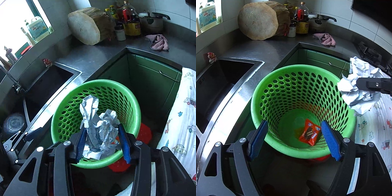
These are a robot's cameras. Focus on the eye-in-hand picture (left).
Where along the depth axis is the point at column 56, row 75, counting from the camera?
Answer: That's 66.6 cm.
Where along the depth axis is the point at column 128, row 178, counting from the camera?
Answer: That's 58.9 cm.
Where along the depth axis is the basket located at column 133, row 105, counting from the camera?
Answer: That's 22.3 cm.
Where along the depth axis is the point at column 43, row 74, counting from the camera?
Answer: That's 59.4 cm.
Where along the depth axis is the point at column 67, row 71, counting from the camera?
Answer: That's 48.9 cm.
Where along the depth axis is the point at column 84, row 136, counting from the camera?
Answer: That's 10.1 cm.
